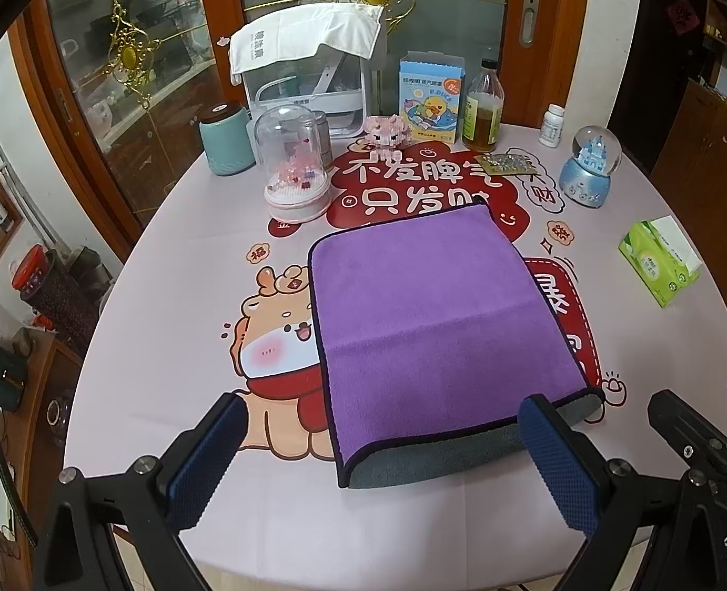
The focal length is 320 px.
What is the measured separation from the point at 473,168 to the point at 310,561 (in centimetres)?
64.6

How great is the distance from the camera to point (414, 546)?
23.2 cm

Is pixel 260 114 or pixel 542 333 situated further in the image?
pixel 260 114

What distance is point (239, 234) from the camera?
484mm

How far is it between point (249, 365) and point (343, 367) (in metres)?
0.112

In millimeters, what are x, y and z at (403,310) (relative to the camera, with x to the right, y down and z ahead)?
(47, 18, 377)

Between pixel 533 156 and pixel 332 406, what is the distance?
64.0cm

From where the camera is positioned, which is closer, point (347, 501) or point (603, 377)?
point (347, 501)

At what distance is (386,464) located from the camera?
0.263 meters

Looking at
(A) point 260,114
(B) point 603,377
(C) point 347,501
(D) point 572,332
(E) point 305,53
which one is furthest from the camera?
(A) point 260,114

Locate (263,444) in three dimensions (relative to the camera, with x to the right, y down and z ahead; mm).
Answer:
(-105, 153, 299)

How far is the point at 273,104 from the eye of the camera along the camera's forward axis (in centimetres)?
55.2

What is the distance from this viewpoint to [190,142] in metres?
1.487

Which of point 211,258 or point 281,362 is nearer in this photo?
point 281,362

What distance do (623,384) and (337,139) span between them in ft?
2.253

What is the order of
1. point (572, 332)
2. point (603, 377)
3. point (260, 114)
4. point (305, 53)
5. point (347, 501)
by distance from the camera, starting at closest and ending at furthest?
point (347, 501) < point (603, 377) < point (572, 332) < point (305, 53) < point (260, 114)

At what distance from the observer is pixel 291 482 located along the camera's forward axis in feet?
0.904

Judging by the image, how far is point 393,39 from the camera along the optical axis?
2.007ft

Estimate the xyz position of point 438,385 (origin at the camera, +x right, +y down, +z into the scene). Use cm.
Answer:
(7.8, 9.4, 32.2)

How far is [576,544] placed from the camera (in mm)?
202

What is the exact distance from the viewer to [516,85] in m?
0.617

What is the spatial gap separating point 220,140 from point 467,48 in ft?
2.041

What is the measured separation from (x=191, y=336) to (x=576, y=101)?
986mm
